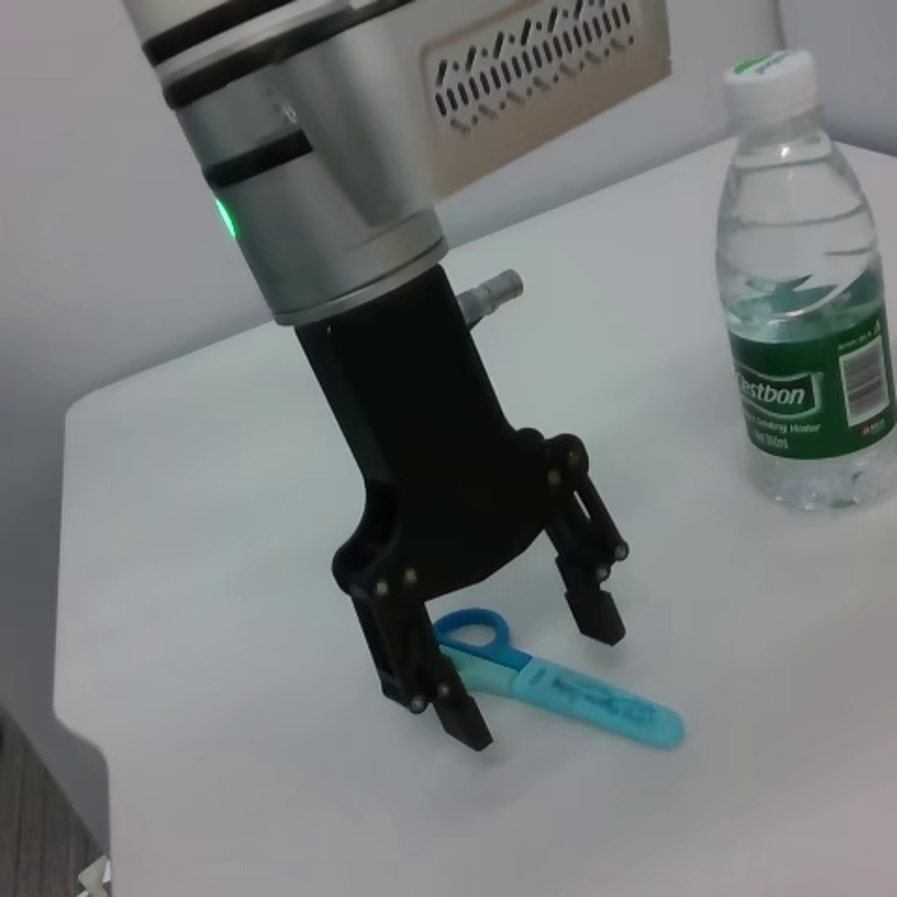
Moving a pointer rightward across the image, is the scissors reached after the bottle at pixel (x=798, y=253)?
no

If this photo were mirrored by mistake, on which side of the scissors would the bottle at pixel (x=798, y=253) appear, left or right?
left

